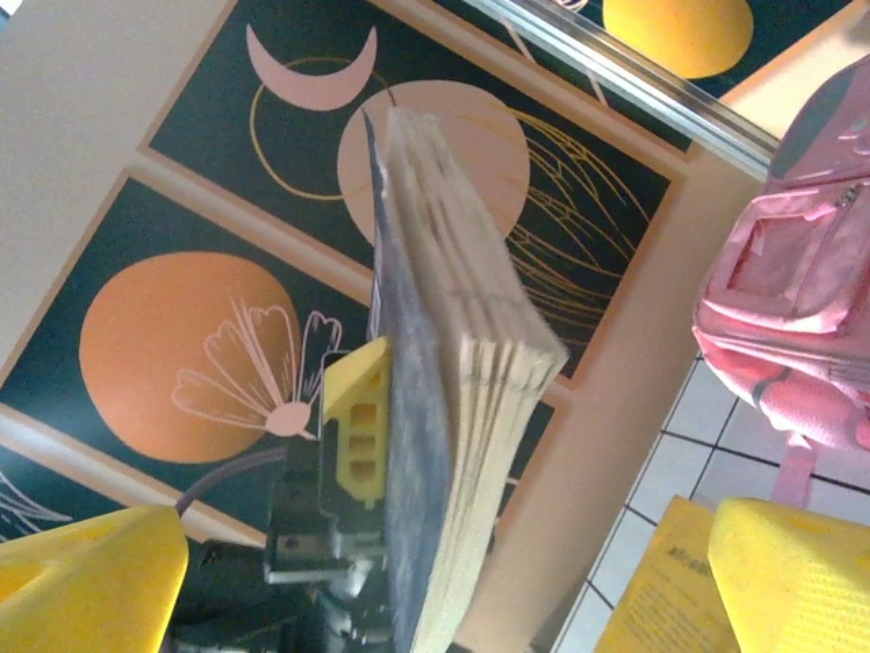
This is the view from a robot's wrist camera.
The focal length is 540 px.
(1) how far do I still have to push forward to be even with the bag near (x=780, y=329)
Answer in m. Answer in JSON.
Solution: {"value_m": 0.285}
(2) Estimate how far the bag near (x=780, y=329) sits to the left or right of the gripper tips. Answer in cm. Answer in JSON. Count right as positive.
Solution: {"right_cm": 25.2}
